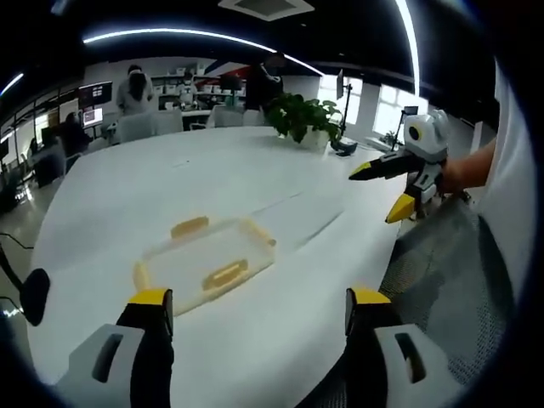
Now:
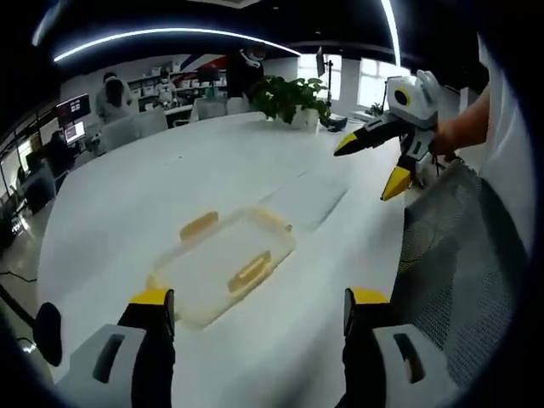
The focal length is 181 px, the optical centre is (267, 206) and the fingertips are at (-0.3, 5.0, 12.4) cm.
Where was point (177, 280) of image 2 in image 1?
[161, 273]
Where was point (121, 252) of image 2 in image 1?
[117, 240]
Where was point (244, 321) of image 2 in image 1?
[214, 319]
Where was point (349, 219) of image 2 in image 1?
[336, 242]
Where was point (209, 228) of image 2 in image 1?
[199, 230]
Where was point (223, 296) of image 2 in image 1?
[197, 292]
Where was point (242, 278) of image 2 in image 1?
[216, 279]
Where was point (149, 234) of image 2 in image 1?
[144, 228]
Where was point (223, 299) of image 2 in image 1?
[197, 296]
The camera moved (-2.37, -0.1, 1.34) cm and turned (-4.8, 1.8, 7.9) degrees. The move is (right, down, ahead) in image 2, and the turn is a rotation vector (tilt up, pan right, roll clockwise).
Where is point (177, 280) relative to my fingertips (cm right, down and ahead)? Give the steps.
In image 1: (161, 273)
Lens distortion: too large to triangulate
Estimated depth ≈ 18.2 cm
Right of the camera ≈ -10.8 cm
Down from the camera ≈ 8.9 cm
Offset = (right, down, depth) - fingertips = (-10.8, 8.9, 18.2) - (-0.3, 5.0, 12.4) = (-10.5, 3.9, 5.8) cm
Between the fingers? no
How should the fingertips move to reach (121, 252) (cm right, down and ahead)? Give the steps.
In image 1: (117, 240)
Lens distortion: too large to triangulate
Estimated depth ≈ 20.3 cm
Right of the camera ≈ -22.4 cm
Down from the camera ≈ 7.1 cm
Offset = (right, down, depth) - fingertips = (-22.4, 7.1, 20.3) - (-0.3, 5.0, 12.4) = (-22.1, 2.1, 7.9) cm
Between the fingers? no
